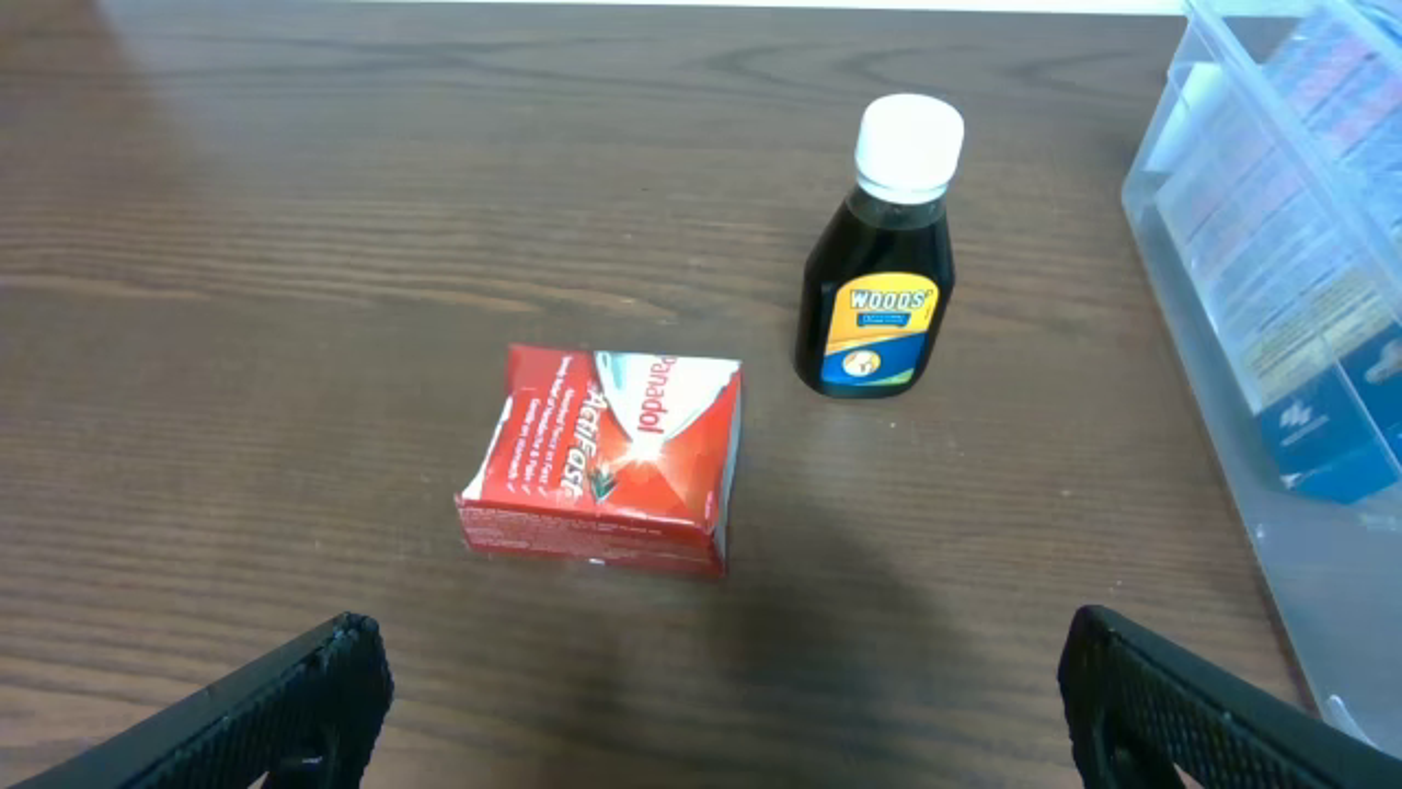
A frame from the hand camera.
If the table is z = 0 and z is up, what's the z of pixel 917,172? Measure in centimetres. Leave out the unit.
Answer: 10.0
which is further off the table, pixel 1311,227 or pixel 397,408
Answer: pixel 1311,227
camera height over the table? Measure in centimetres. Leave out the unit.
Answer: 21.7
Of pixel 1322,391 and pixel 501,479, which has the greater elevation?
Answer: pixel 1322,391
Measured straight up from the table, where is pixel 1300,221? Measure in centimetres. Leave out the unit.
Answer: 8.1
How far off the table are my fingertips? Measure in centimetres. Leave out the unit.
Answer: 12.3
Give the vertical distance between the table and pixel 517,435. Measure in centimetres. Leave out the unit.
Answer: 3.5
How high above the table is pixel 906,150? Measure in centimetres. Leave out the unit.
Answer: 10.5
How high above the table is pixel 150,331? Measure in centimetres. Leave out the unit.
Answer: 0.0
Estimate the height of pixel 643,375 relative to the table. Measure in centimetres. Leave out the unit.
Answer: 3.6
